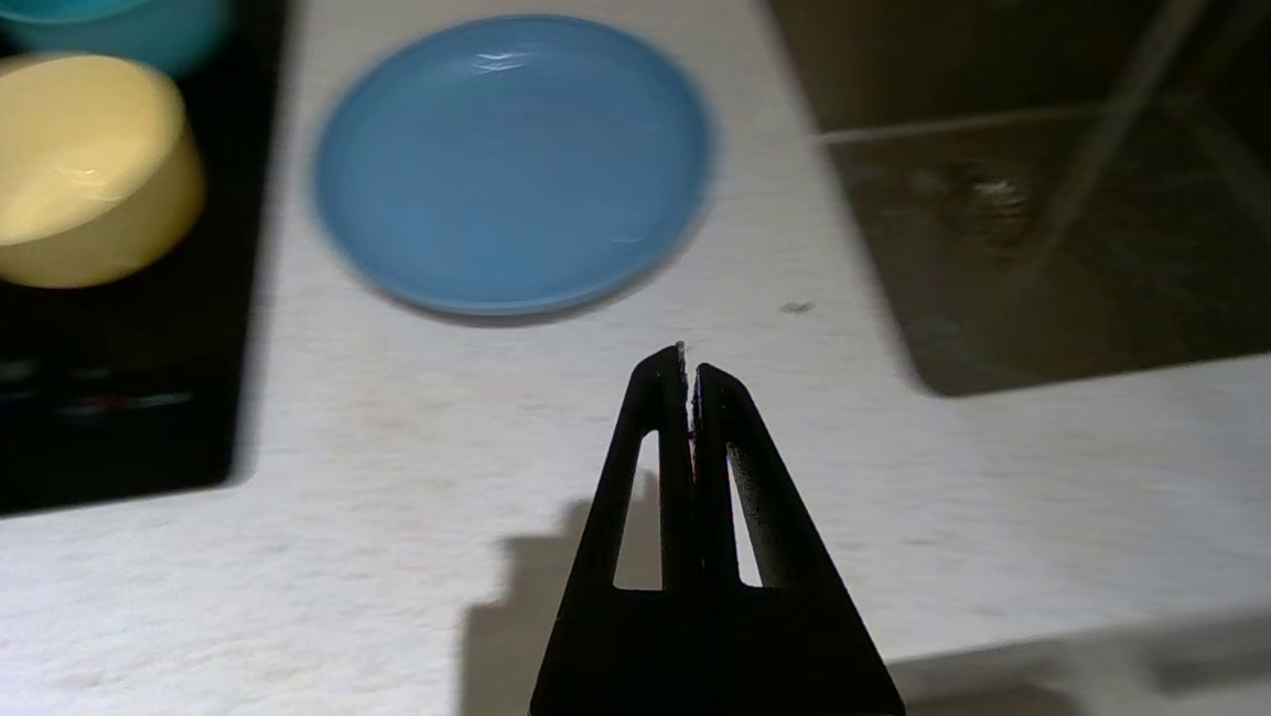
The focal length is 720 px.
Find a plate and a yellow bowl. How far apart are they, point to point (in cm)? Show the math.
Plate: at (512, 166), depth ≈ 38.5 cm
Yellow bowl: at (50, 166), depth ≈ 36.1 cm
Gap in the image plane ≈ 23.1 cm
Depth gap = 38.5 - 36.1 = 2.4 cm
Total distance = √(gap in the image plane² + depth gap²) = √(23.1² + 2.4²) = 23.2 cm
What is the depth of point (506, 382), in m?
0.318
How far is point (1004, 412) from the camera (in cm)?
30.4
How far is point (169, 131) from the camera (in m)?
0.330
